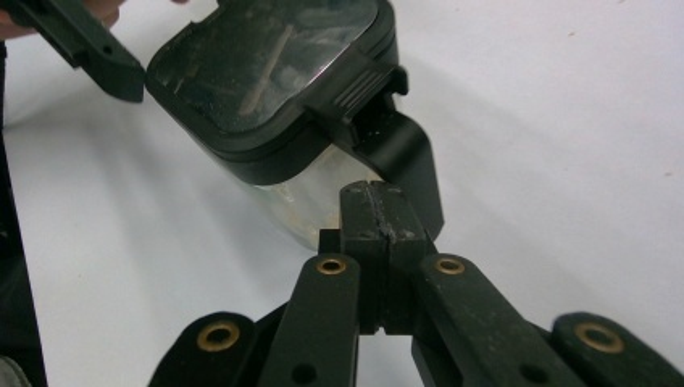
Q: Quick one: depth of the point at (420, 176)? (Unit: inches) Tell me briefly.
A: I'd estimate 3.7 inches.
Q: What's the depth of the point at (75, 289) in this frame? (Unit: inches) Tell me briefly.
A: 7.7 inches from the camera.
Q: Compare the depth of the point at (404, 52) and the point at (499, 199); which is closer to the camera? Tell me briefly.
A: The point at (499, 199) is closer.
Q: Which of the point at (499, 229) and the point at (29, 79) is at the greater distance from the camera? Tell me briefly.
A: Probably the point at (29, 79).
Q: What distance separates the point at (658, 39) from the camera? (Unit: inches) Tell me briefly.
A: That's 7.1 inches.
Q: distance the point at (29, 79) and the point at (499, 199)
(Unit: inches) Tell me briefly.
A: That's roughly 16.6 inches.
